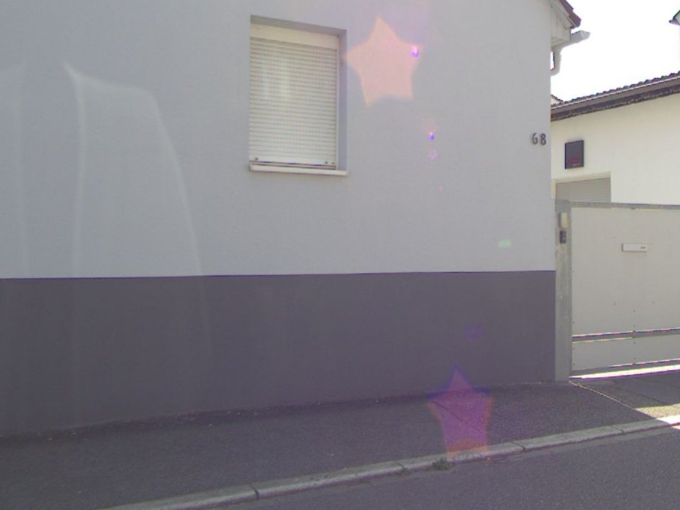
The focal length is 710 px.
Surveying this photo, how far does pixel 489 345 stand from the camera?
712 centimetres

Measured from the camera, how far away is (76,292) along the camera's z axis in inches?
229

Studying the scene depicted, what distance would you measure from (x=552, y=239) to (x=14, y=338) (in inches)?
196

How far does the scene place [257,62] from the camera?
6446 millimetres

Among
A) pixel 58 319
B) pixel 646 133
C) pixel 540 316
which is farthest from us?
pixel 646 133

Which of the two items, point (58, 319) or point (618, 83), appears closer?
point (58, 319)

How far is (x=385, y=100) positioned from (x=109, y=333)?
119 inches

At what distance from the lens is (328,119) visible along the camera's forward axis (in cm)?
670

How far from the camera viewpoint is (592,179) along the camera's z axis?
43.6ft

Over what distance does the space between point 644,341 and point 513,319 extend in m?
1.90

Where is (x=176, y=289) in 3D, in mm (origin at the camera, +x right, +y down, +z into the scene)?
(-1281, 261, 6004)

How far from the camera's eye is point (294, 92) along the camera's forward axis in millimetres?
6584

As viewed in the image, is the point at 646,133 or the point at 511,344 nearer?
the point at 511,344

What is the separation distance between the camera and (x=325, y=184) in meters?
6.47

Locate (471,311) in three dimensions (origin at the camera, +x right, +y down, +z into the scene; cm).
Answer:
(131, 54, 701)

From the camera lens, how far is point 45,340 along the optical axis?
5.71 meters

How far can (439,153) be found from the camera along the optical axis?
22.5ft

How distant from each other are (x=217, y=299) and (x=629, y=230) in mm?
4689

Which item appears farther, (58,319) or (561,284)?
(561,284)

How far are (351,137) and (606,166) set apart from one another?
770 centimetres

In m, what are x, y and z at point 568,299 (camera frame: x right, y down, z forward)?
(2.51, 0.48, 7.56)

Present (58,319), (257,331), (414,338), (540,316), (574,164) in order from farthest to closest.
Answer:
(574,164)
(540,316)
(414,338)
(257,331)
(58,319)

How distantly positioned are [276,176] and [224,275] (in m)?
0.93
